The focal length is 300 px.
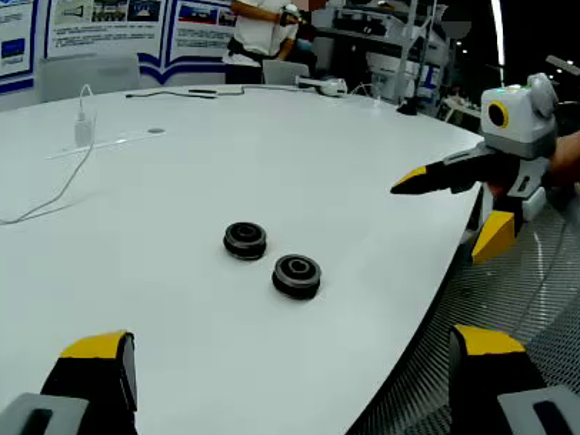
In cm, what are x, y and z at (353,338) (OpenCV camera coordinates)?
(5.3, 10.2, 23.6)

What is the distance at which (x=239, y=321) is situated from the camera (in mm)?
235

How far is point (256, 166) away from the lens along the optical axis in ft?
1.675

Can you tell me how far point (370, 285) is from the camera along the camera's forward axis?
295mm

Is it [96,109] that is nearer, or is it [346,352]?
[346,352]

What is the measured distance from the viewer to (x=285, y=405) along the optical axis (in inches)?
6.96

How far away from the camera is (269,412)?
0.170 meters

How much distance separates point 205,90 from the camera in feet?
3.441

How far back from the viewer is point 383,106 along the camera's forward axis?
1.486 metres

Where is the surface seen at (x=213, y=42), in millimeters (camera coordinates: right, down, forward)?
(-689, -1560, 2316)

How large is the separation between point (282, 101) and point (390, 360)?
3.373 feet

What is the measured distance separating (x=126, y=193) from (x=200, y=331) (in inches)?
9.71

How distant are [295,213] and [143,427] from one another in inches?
12.08

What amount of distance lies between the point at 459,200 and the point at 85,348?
23.80 inches

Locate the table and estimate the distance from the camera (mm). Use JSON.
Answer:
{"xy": [237, 159], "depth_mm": 528}

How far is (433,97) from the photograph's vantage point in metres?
3.283

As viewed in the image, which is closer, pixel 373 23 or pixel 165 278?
pixel 165 278

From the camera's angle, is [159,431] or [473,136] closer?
[159,431]
